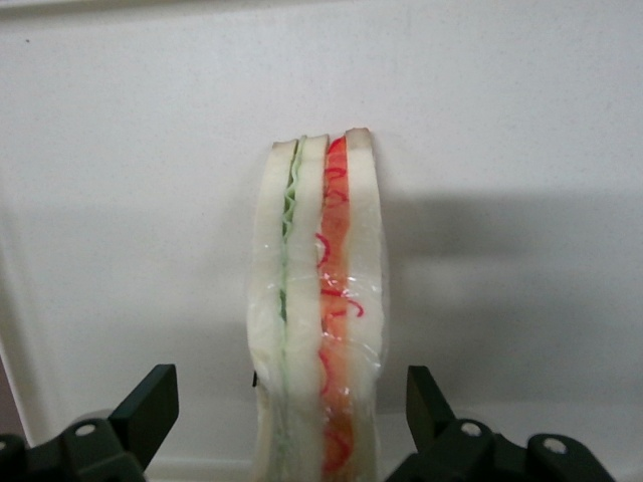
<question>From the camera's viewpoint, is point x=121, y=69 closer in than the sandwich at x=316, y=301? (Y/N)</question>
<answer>N</answer>
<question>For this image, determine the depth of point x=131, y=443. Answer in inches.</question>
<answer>That's 4.5 inches.</answer>
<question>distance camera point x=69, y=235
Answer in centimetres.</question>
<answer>The depth is 21.0 centimetres.</answer>
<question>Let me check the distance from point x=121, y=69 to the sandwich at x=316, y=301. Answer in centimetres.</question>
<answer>That's roughly 14.7 centimetres.</answer>
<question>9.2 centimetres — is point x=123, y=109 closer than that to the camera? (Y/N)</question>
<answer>N</answer>
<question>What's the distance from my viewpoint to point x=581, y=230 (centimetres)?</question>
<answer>Somewhere near 18.4 centimetres.</answer>
